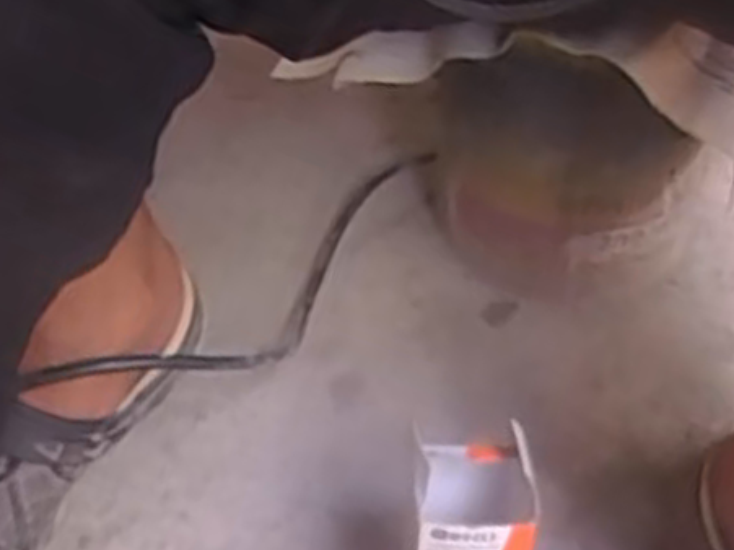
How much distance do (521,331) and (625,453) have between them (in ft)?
0.32

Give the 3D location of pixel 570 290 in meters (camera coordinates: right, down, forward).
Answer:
(0.122, 0.009, 0.693)

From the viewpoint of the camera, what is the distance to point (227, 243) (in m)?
0.75

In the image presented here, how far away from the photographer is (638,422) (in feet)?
2.06

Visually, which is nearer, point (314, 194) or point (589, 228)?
point (589, 228)

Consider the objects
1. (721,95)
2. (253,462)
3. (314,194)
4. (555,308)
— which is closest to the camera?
(721,95)

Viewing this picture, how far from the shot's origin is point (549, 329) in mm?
677

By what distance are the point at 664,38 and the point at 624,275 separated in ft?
0.67

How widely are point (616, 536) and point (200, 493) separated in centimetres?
21.2

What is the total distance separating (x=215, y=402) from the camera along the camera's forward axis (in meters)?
0.63

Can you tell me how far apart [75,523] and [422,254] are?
0.875ft

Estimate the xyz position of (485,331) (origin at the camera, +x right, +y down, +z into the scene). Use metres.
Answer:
(0.070, 0.033, 0.675)

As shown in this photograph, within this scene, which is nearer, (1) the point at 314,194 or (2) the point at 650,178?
(2) the point at 650,178

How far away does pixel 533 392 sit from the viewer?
0.65 m

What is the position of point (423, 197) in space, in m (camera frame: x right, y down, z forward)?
(0.037, -0.050, 0.744)

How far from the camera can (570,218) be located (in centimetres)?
64.7

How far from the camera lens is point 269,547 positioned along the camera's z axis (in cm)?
57.0

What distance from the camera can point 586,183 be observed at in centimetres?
62.8

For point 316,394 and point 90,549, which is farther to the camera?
point 316,394

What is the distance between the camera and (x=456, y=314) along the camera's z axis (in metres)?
0.68

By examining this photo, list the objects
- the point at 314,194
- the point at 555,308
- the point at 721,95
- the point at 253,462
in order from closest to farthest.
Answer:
the point at 721,95 → the point at 253,462 → the point at 555,308 → the point at 314,194

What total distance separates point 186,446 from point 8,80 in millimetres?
355

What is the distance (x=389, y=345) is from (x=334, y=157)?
0.17 m
